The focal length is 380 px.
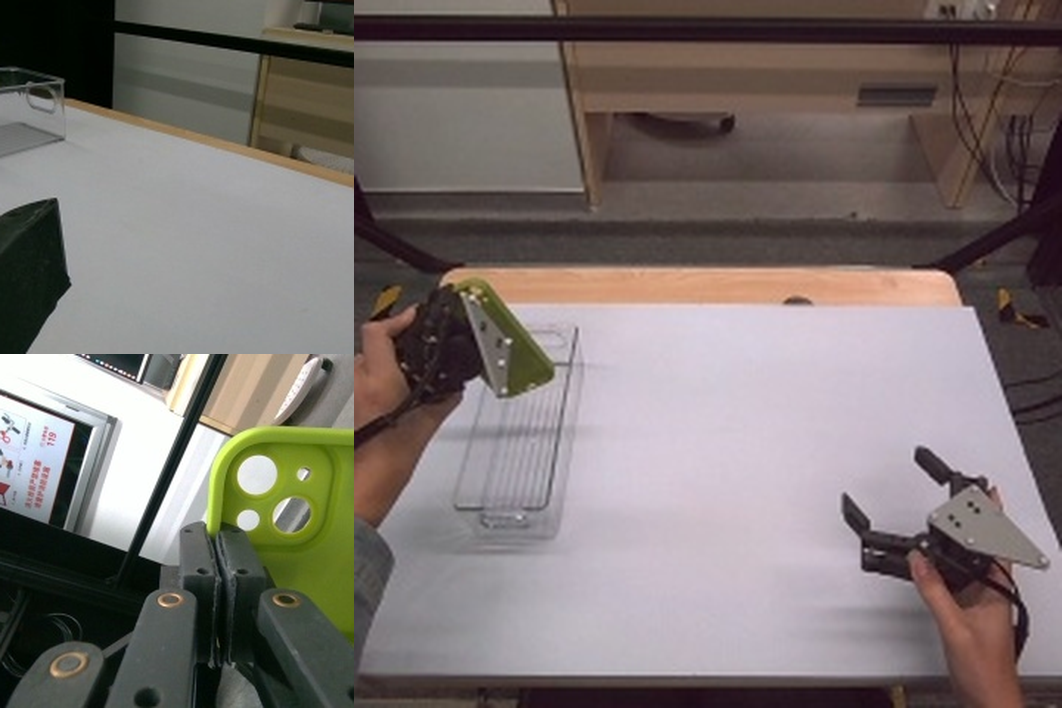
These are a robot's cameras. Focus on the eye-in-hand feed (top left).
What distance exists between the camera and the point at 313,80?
138.1cm

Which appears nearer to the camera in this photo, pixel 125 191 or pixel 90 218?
pixel 90 218

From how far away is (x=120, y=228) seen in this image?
11.99 inches

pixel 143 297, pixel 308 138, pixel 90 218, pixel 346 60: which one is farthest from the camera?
pixel 308 138

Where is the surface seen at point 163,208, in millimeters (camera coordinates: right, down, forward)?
(-11, 29, 337)

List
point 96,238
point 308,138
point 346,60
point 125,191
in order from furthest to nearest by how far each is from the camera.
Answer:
1. point 308,138
2. point 346,60
3. point 125,191
4. point 96,238

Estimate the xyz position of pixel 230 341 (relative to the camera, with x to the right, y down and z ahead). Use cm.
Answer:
(2.9, 9.1, 20.4)

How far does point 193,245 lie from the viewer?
288 millimetres

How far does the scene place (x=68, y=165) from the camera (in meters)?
0.412

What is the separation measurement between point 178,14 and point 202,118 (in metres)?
0.439

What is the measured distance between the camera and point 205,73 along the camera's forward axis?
160.5 cm

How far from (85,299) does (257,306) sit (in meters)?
0.105

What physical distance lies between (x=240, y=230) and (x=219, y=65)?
135.2 cm

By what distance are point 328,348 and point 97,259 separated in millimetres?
158

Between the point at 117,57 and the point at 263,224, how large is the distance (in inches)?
66.00

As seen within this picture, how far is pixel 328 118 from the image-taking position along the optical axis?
1.397 m

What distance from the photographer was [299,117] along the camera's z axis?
146.4 centimetres

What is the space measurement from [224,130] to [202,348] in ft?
4.833

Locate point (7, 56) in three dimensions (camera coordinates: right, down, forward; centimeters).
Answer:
(-65.0, -46.5, 152.2)

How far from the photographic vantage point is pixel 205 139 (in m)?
0.565

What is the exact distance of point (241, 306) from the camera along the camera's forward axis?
0.753 ft

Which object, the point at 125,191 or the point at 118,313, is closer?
the point at 118,313

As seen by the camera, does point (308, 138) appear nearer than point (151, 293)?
No
